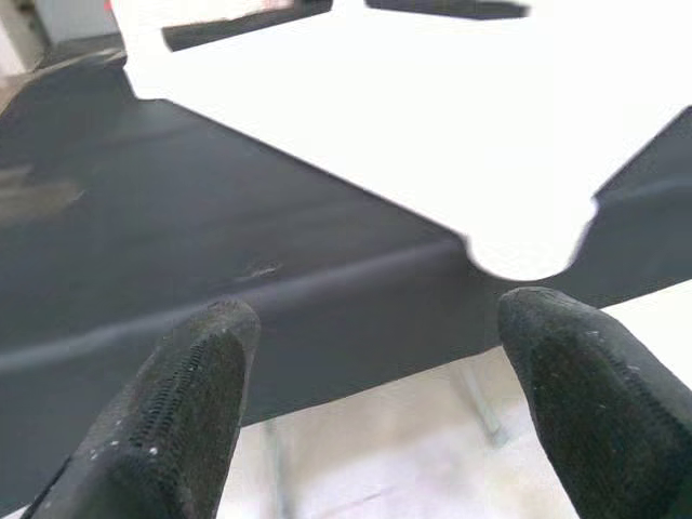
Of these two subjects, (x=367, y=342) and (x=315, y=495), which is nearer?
(x=367, y=342)

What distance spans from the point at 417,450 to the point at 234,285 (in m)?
0.70

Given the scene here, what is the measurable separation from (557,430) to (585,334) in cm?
1.8

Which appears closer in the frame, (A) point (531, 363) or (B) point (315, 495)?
(A) point (531, 363)

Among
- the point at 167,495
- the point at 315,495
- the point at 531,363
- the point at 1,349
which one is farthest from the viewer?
the point at 315,495

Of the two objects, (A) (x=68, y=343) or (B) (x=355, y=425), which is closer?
(A) (x=68, y=343)

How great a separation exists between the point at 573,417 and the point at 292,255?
0.19 m

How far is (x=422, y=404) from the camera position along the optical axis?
87.2 centimetres

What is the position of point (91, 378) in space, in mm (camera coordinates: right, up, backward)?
(-135, -63, -228)

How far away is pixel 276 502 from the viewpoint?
0.76m

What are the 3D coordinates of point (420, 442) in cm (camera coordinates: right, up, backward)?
(12.9, -34.5, -82.2)

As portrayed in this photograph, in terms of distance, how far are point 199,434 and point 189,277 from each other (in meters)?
0.18

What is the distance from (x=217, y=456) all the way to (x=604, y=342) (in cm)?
6.6

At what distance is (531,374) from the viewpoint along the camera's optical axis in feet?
0.28

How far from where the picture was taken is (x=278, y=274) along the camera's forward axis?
0.777ft

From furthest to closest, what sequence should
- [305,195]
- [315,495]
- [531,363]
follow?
1. [315,495]
2. [305,195]
3. [531,363]

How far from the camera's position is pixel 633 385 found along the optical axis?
64 millimetres

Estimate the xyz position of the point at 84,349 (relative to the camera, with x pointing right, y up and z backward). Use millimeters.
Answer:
(-132, -46, -218)

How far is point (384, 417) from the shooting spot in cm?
85.5

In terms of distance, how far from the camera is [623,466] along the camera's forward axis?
0.208ft

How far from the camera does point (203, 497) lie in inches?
2.72

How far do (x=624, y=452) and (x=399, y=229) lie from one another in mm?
197

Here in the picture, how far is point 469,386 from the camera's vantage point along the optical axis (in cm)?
89.3
